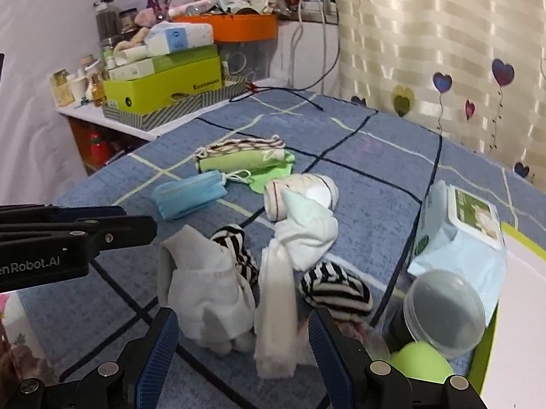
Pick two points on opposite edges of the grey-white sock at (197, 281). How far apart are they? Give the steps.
True size ≈ 8.0 cm
Edges: (166, 239), (237, 335)
Size in the image = √((237 - 166)² + (335 - 239)²) = 119 px
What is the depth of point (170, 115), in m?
0.538
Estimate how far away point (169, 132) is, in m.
0.485
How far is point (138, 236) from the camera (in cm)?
16.2
